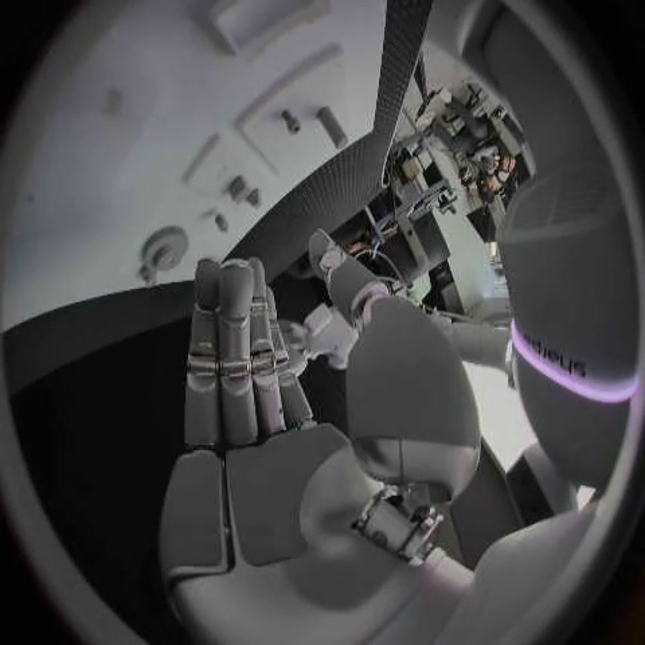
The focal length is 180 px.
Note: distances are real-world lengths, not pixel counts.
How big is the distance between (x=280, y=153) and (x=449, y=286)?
4.08m

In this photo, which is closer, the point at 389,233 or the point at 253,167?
the point at 253,167

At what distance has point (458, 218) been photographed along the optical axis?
7.959ft

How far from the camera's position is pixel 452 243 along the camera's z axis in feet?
8.88

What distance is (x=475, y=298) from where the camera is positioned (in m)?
2.95

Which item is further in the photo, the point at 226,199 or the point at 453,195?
the point at 453,195

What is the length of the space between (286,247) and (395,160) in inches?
45.47

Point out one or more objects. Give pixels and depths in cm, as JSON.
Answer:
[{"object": "gear", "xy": [165, 247], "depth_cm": 16.8}]

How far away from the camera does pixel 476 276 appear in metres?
2.74

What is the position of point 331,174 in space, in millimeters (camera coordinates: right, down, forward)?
(26, -231, 308)

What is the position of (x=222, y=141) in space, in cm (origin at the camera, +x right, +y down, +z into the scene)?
(-8.9, -13.4, 12.3)

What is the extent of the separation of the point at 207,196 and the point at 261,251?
0.904 ft

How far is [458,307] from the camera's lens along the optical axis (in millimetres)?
3183

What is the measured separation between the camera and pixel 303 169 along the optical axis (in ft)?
0.80

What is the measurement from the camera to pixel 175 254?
190 mm

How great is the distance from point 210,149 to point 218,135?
14 mm

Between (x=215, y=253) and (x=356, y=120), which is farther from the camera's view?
(x=215, y=253)

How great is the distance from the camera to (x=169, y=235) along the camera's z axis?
161 mm
